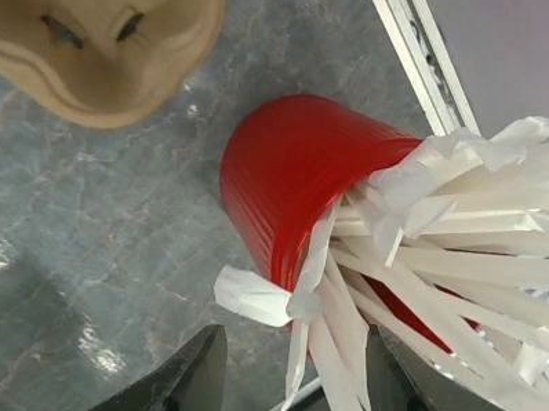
Robot, how far forward along the approach axis is the red cup at column 300, row 149 from your fingertips? -> ~0.119 meters
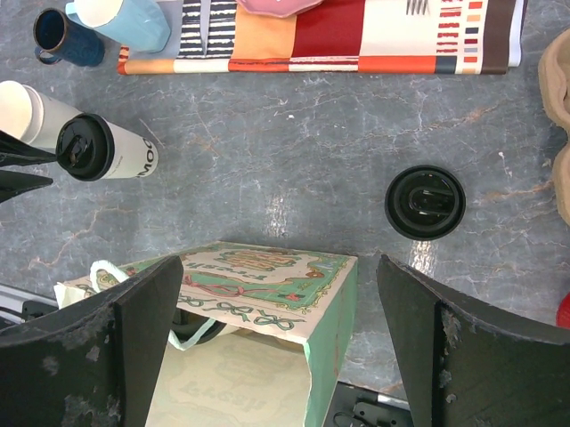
Robot, how far forward along the approach axis is the black lid at column 424, row 206 from your fingertips? -> ~0.182 meters
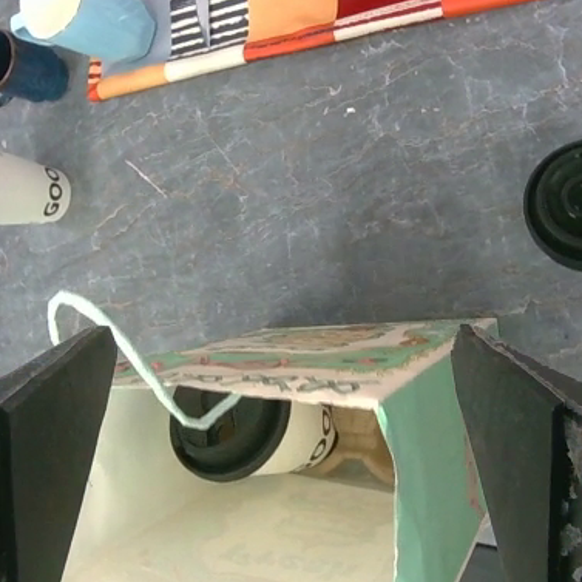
Robot, how far forward along the approach axis is the paper bag at column 172, row 545 from your fingertips? -> ~0.023 meters
